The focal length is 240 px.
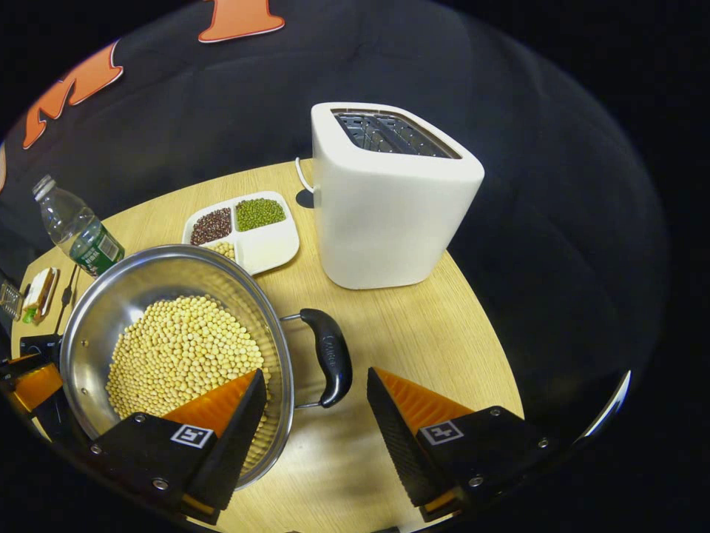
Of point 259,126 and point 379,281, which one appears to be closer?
point 379,281

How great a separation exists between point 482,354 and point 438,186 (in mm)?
194

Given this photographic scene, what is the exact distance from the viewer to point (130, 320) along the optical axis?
0.185m

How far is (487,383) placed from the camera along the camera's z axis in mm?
191

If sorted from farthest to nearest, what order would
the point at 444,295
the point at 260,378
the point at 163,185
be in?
1. the point at 163,185
2. the point at 444,295
3. the point at 260,378

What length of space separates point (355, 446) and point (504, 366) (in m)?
0.178

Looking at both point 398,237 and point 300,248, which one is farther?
point 300,248

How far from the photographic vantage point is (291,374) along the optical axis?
13.3cm

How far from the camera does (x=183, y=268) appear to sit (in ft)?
0.657

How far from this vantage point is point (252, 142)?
405 mm

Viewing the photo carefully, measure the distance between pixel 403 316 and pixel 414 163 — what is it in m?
0.166

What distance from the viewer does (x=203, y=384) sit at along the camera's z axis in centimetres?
16.7

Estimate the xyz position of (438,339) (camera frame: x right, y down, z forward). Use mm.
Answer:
(89, 83, 223)

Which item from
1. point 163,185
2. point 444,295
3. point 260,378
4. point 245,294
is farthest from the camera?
point 163,185

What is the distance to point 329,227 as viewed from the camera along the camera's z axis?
0.185 metres

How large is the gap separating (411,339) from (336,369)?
0.346 feet

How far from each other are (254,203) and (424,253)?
10.37 inches

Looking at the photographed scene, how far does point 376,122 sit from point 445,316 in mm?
257

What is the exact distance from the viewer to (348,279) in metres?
0.230

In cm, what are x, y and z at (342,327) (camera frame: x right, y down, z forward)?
(-1.1, 6.8, 22.4)

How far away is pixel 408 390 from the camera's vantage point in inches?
4.36

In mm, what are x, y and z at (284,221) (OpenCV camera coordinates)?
(-92, -68, 297)

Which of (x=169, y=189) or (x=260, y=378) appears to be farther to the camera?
(x=169, y=189)
